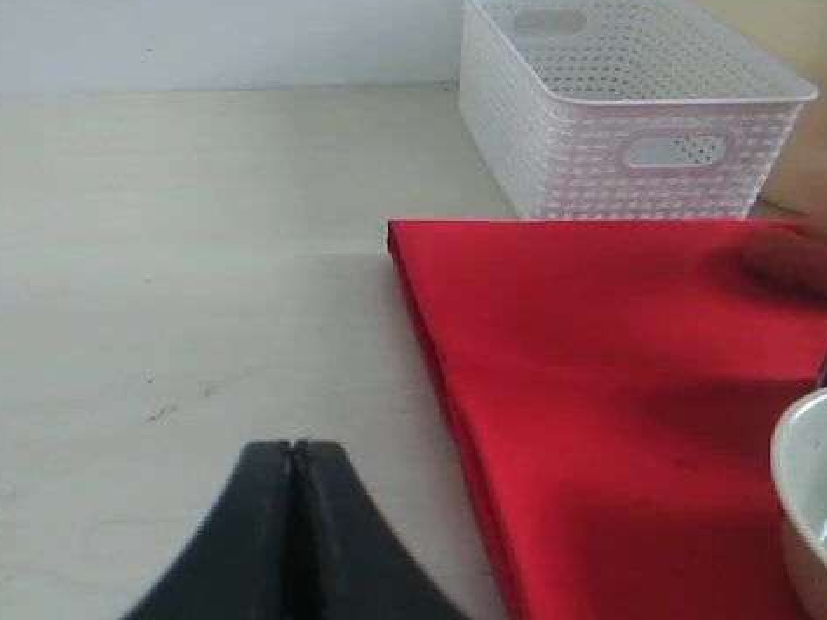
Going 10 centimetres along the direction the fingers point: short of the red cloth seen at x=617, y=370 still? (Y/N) Y
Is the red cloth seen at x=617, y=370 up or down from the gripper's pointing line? down
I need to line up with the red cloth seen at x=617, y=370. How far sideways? 14.6 centimetres to the right
